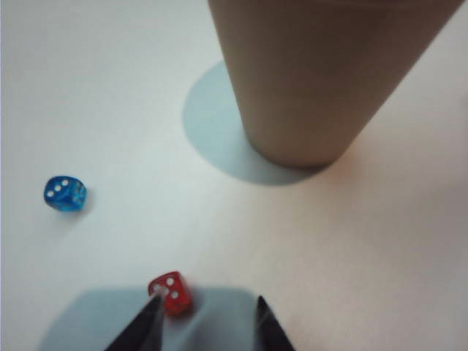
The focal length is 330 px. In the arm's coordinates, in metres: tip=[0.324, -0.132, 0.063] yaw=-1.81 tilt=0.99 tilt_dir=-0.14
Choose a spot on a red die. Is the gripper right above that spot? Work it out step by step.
Red die: at (178, 301)
Spot straight below the gripper: (225, 318)
Error right in the image ≈ -0.015 m
Error up in the image ≈ 0.005 m
Image right, in the arm's axes = (cos(yaw), sin(yaw)) = (cos(-1.81), sin(-1.81)) = (-0.237, -0.972)
Image up, in the arm's axes = (-sin(yaw), cos(yaw)) = (0.972, -0.237)
Move = error right × image right + error up × image up = -0.015 × (-0.237, -0.972) + 0.005 × (0.972, -0.237) = (0.008, 0.013) m
Target = tip + move = (0.324, -0.132) + (0.008, 0.013) = (0.332, -0.119) m
Length of the move = √(0.008² + 0.013²) = 0.015 m
Lined up (within 0.02 m)? 0.015 < 0.02, so yes
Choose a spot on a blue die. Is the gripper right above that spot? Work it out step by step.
Blue die: at (63, 191)
Spot straight below the gripper: (225, 318)
Error right in the image ≈ -0.063 m
Error up in the image ≈ 0.044 m
Image right, in the arm's axes = (cos(yaw), sin(yaw)) = (cos(-1.81), sin(-1.81)) = (-0.237, -0.972)
Image up, in the arm's axes = (-sin(yaw), cos(yaw)) = (0.972, -0.237)
Move = error right × image right + error up × image up = -0.063 × (-0.237, -0.972) + 0.044 × (0.972, -0.237) = (0.058, 0.051) m
Target = tip + move = (0.324, -0.132) + (0.058, 0.051) = (0.382, -0.081) m
Length of the move = √(0.058² + 0.051²) = 0.077 m
Lined up (within 0.02 m)? 0.077 ≥ 0.02, so no
